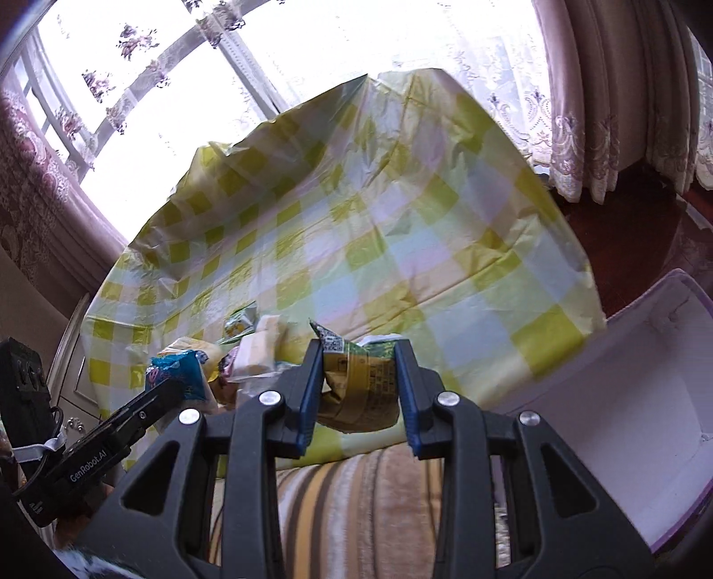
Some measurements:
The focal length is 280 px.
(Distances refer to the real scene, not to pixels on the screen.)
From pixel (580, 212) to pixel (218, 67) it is 146 centimetres.
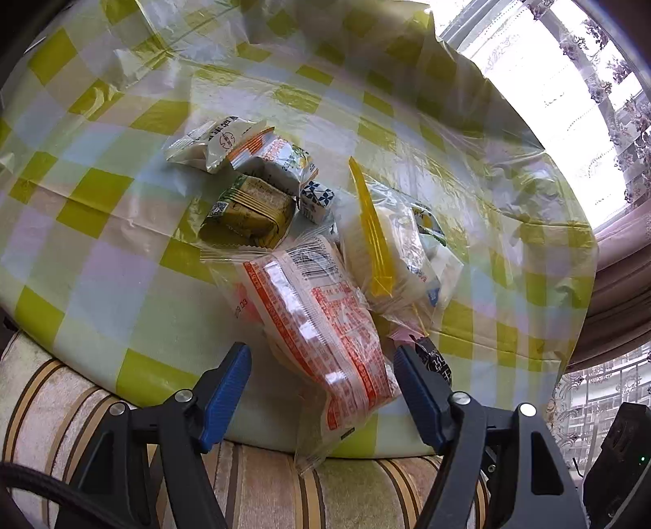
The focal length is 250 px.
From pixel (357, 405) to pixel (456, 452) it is 6 centimetres.
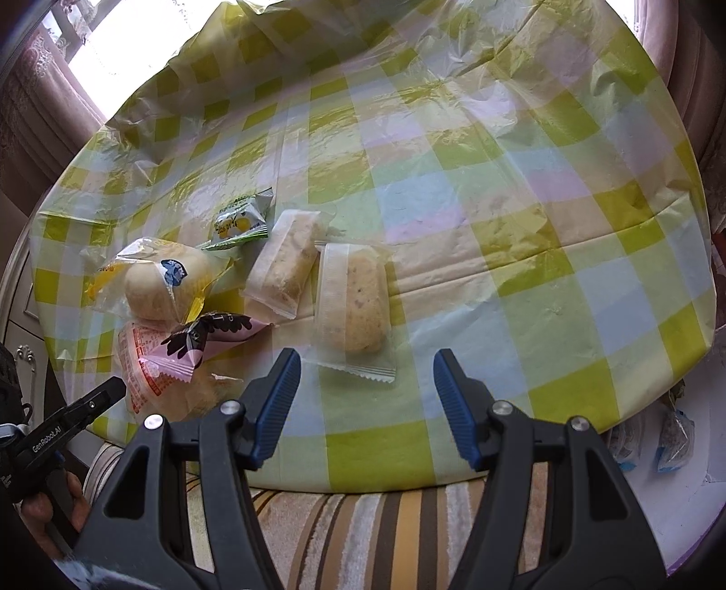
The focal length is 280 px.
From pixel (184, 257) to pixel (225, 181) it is 16 centimetres.
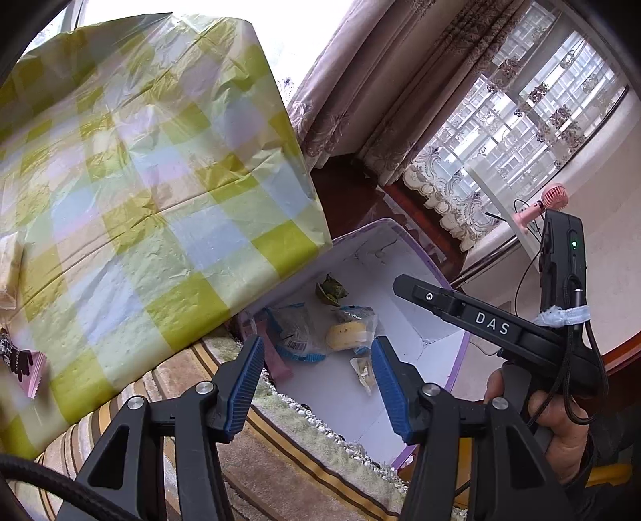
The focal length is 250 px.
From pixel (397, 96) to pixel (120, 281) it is 159 centimetres.
